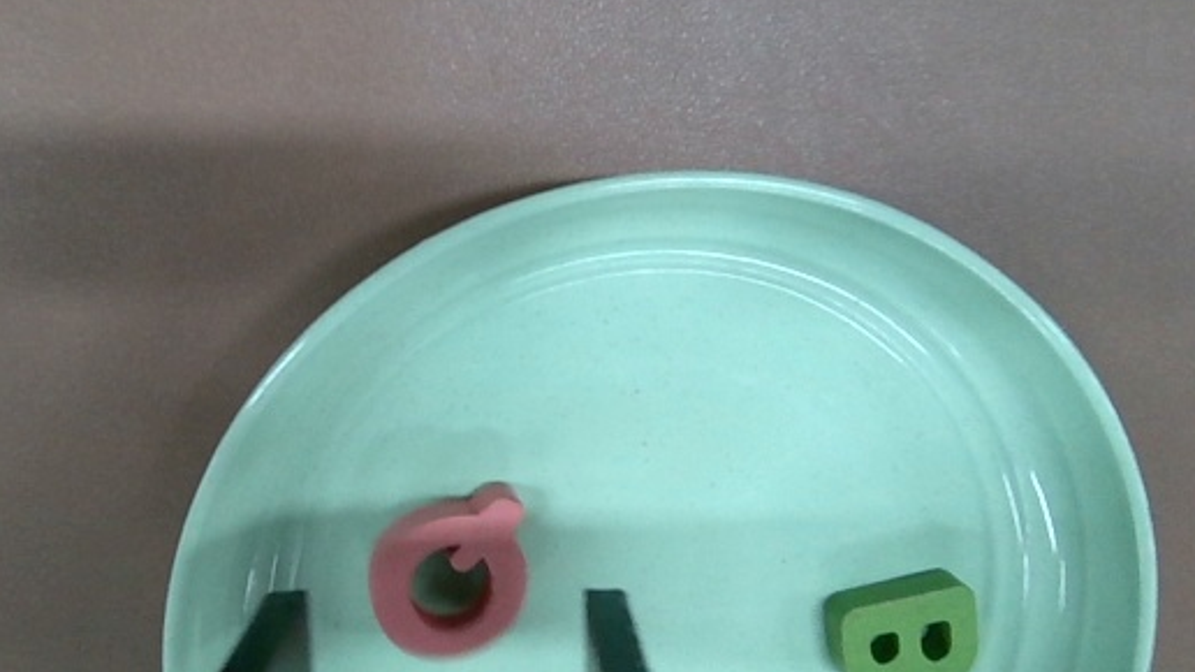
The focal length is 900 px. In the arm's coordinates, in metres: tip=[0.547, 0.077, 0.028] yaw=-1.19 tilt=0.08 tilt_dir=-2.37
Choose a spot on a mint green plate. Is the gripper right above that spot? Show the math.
Mint green plate: at (758, 397)
Where the gripper would land: (446, 579)
Gap right in the picture ≈ 0.066 m
Gap up in the picture ≈ 0.034 m
Picture right, in the arm's axes = (cos(yaw), sin(yaw)) = (cos(-1.19), sin(-1.19)) = (0.372, -0.928)
Picture up, in the arm's axes = (-sin(yaw), cos(yaw)) = (0.928, 0.372)
Move = gap right × picture right + gap up × picture up = 0.066 × (0.372, -0.928) + 0.034 × (0.928, 0.372) = (0.056, -0.049) m
Target = tip + move = (0.547, 0.077) + (0.056, -0.049) = (0.603, 0.028) m
Distance to move = √(0.056² + (-0.049)²) = 0.074 m
Lined up (within 0.02 m)? 0.074 ≥ 0.02, so no
